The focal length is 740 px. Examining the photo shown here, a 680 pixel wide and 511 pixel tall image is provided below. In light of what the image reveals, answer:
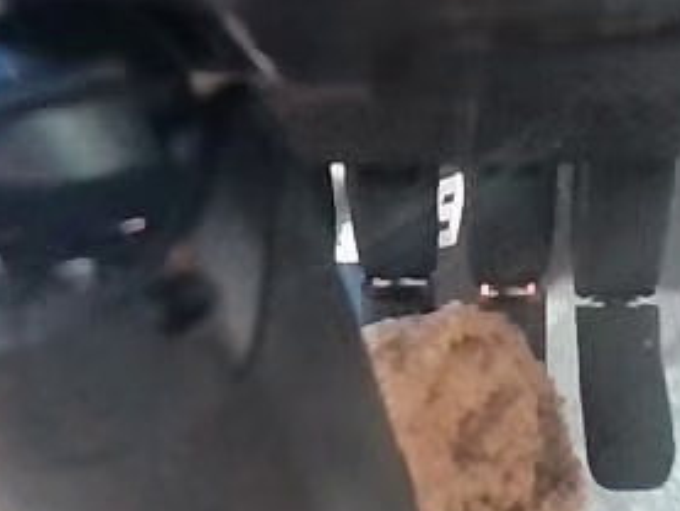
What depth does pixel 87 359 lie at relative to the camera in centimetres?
5.1

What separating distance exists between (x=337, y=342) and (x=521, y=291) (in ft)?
0.254

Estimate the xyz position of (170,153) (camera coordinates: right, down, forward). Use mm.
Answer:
(-12, -7, 55)

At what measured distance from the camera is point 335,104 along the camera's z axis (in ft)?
0.201

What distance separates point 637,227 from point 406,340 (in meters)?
0.044

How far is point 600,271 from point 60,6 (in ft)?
0.310

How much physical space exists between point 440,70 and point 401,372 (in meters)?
0.054

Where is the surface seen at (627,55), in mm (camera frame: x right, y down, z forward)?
(21, -14, 54)

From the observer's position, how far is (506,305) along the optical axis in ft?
0.435

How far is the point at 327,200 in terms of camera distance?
0.236 feet

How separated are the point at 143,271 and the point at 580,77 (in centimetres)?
3.5

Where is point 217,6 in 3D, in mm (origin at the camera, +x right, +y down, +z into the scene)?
(-8, -16, 53)

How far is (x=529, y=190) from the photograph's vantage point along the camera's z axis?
0.124 meters

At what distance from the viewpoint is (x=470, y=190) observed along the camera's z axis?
0.405 feet

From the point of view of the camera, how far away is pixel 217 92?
0.189 ft

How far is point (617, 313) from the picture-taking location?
0.126 metres

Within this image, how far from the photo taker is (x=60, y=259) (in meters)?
0.055
